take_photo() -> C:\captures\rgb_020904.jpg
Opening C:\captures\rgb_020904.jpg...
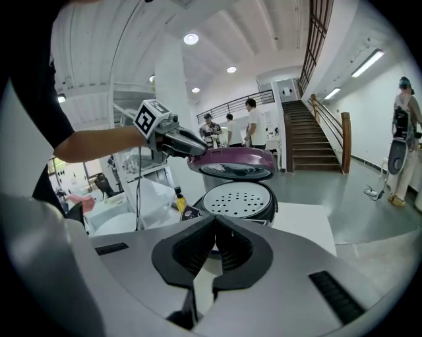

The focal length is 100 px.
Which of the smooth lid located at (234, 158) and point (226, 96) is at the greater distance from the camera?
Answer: point (226, 96)
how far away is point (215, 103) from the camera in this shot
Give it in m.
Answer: 6.53 m
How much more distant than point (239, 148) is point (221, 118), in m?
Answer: 6.48 m
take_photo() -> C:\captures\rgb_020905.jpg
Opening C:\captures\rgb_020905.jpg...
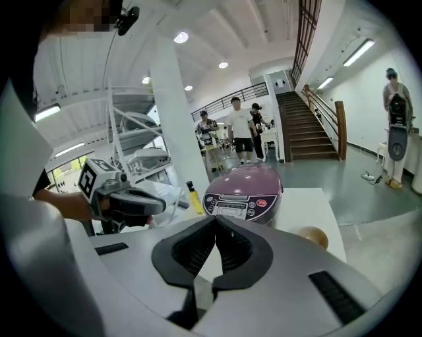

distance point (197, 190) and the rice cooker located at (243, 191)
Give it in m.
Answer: 0.86 m
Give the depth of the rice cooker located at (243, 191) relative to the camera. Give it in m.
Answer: 0.27 m
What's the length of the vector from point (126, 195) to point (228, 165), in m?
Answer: 3.01 m
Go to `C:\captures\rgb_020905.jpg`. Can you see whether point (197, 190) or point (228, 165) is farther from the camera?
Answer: point (228, 165)
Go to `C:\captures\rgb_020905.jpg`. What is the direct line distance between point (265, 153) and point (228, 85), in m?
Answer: 5.52 m
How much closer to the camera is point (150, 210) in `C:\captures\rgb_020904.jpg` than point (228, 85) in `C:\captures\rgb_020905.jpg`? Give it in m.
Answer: 4.57 m
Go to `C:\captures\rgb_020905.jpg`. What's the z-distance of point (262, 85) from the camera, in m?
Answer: 4.70 m
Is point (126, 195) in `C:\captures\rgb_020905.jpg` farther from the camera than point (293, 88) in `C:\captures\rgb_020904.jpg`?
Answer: no
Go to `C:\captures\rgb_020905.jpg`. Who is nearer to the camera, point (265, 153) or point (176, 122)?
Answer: point (176, 122)
